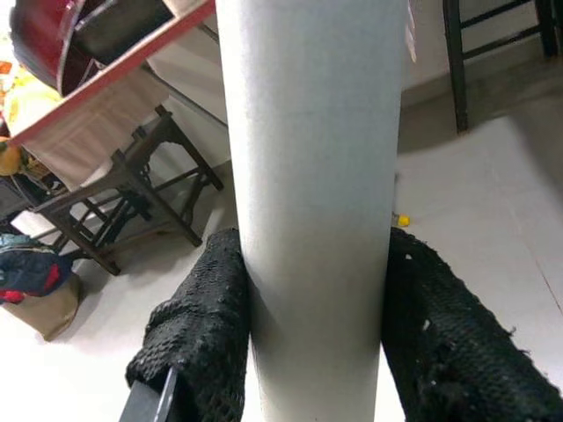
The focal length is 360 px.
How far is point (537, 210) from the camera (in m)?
0.85
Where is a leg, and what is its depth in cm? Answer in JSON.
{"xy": [452, 21], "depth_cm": 94.4}
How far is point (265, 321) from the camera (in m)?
0.08
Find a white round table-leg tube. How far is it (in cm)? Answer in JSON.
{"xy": [311, 66], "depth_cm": 5.6}
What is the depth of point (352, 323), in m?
0.07
